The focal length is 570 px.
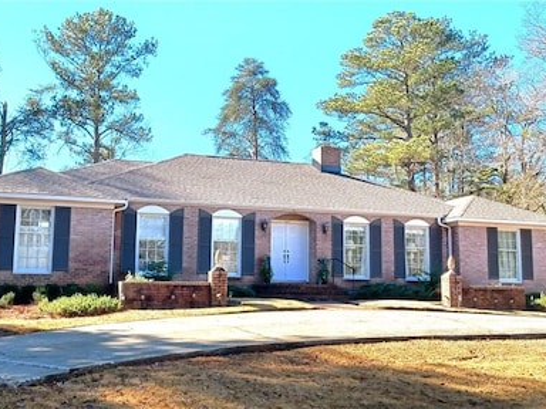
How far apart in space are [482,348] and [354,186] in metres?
12.3

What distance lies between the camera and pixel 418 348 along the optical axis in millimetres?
8667

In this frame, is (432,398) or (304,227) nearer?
(432,398)

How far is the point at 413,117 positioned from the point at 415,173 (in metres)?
3.26

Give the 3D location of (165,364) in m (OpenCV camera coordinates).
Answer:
(-1.31, 1.96, 6.97)

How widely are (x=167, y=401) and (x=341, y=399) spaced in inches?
65.1

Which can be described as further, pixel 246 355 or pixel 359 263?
pixel 359 263

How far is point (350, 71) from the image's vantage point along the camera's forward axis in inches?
1229

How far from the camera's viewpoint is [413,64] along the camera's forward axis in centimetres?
2898

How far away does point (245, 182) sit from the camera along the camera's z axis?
19.3m

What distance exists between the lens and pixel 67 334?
9132 millimetres

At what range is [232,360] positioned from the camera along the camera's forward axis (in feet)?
24.2

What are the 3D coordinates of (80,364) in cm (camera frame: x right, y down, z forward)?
(-228, 189, 670)

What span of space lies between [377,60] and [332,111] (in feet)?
11.8

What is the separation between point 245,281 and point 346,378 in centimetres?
1062

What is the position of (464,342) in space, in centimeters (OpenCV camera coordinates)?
(308, 224, 936)

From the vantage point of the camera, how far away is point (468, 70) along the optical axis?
30.0m

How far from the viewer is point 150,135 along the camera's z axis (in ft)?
98.2

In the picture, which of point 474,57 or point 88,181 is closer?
point 88,181

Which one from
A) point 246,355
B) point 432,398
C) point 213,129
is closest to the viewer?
point 432,398

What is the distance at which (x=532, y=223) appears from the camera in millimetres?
18725

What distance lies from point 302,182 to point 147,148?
515 inches

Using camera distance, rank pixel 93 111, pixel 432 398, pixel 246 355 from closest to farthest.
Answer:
pixel 432 398 → pixel 246 355 → pixel 93 111
